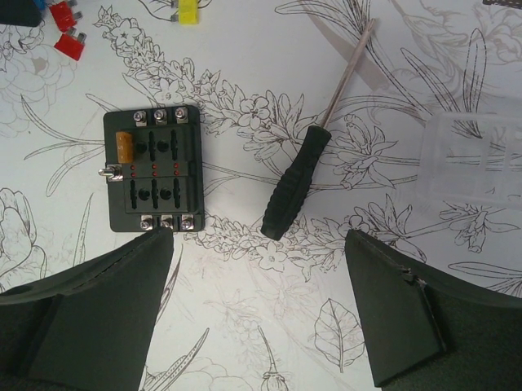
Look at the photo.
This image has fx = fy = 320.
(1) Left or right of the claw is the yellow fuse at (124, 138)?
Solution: left
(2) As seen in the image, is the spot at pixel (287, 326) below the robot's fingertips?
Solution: yes
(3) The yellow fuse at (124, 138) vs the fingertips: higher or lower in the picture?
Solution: higher
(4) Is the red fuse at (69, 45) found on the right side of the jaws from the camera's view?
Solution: no
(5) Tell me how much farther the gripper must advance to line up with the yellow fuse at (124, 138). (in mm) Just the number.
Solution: 71
